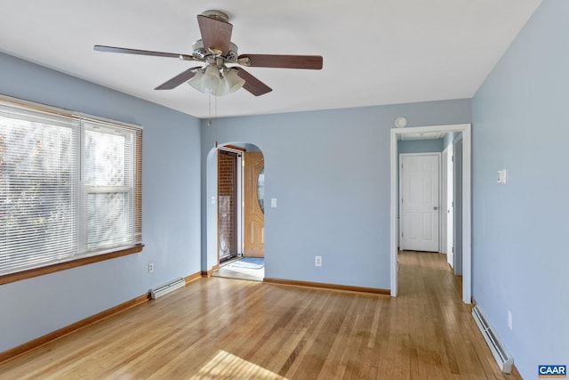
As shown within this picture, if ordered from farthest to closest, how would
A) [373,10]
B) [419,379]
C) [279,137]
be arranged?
[279,137] > [419,379] > [373,10]

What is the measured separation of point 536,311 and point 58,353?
3.44m

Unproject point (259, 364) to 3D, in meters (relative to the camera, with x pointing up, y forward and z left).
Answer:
(-1.32, 2.43, 0.19)

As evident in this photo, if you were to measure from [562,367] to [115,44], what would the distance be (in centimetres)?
333

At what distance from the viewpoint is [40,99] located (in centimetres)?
272

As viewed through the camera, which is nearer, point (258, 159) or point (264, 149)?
point (264, 149)

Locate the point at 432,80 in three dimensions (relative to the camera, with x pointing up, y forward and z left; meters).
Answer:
(1.06, 3.10, -1.43)

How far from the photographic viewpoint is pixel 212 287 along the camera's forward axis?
4.38 meters

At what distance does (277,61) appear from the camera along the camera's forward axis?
1.92m

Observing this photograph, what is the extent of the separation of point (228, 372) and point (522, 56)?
116 inches

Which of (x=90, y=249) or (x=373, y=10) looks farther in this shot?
(x=90, y=249)

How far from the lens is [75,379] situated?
2.24m

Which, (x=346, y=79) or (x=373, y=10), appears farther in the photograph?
(x=346, y=79)

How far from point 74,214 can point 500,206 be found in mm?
3730

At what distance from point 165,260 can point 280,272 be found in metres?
1.54

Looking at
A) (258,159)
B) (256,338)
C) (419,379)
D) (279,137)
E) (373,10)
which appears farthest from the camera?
(258,159)

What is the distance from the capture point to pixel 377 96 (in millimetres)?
3625

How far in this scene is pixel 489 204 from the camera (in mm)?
2943

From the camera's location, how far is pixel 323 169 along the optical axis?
4.26 meters

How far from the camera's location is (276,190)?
451 cm

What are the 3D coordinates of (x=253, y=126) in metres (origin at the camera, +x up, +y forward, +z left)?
(0.91, 4.64, 0.44)

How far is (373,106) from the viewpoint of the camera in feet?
13.2

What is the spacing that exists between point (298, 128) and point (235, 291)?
2.32 metres
